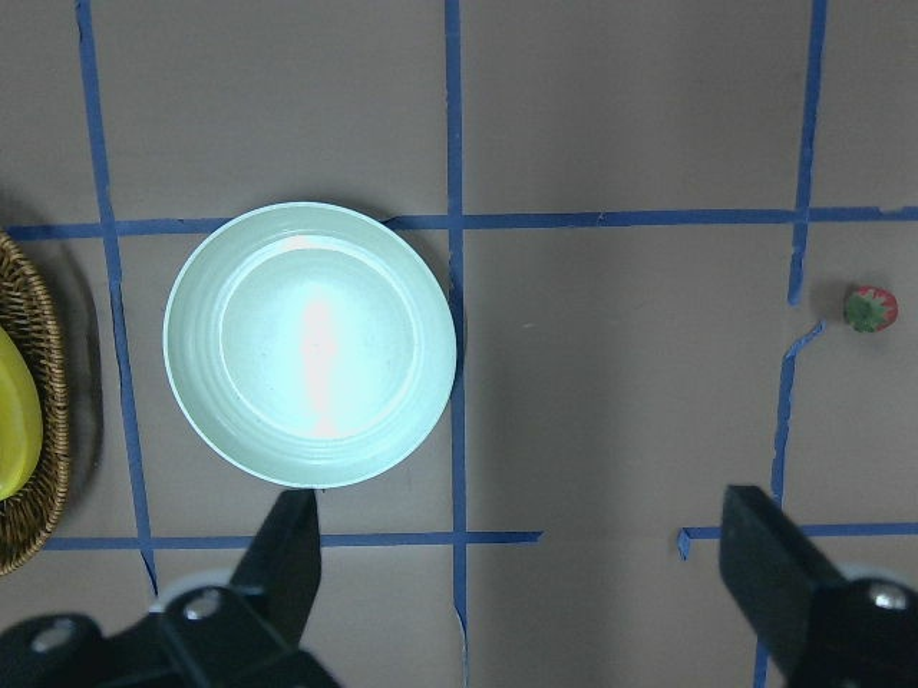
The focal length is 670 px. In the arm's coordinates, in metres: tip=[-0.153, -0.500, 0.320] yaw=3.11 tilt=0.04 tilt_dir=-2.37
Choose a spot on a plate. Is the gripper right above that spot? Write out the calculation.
Plate: pixel (310, 336)
Where the gripper would land: (485, 316)
Error right in the picture: about -0.123 m
Error up in the picture: about -0.012 m
Picture right, in the arm's axes = (cos(yaw), sin(yaw)) = (cos(3.11), sin(3.11)) = (-1.000, 0.032)
Picture up, in the arm's axes = (-sin(yaw), cos(yaw)) = (-0.032, -1.000)
Move = error right * picture right + error up * picture up = -0.123 * (-1.000, 0.032) + (-0.012) * (-0.032, -1.000) = (0.123, 0.008) m
New position = tip + move = (-0.153, -0.500) + (0.123, 0.008) = (-0.030, -0.492) m
Distance to move = sqrt(0.123^2 + 0.008^2) = 0.123 m
Lined up (within 0.02 m)? 0.123 >= 0.02, so no
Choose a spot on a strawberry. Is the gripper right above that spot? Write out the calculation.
Strawberry: pixel (871, 308)
Where the gripper would land: (485, 316)
Error right in the picture: about 0.258 m
Error up in the picture: about 0.005 m
Picture right, in the arm's axes = (cos(yaw), sin(yaw)) = (cos(3.11), sin(3.11)) = (-1.000, 0.032)
Picture up, in the arm's axes = (-sin(yaw), cos(yaw)) = (-0.032, -1.000)
Move = error right * picture right + error up * picture up = 0.258 * (-1.000, 0.032) + 0.005 * (-0.032, -1.000) = (-0.258, 0.003) m
New position = tip + move = (-0.153, -0.500) + (-0.258, 0.003) = (-0.411, -0.497) m
Distance to move = sqrt((-0.258)^2 + 0.003^2) = 0.258 m
Lined up (within 0.02 m)? 0.258 >= 0.02, so no
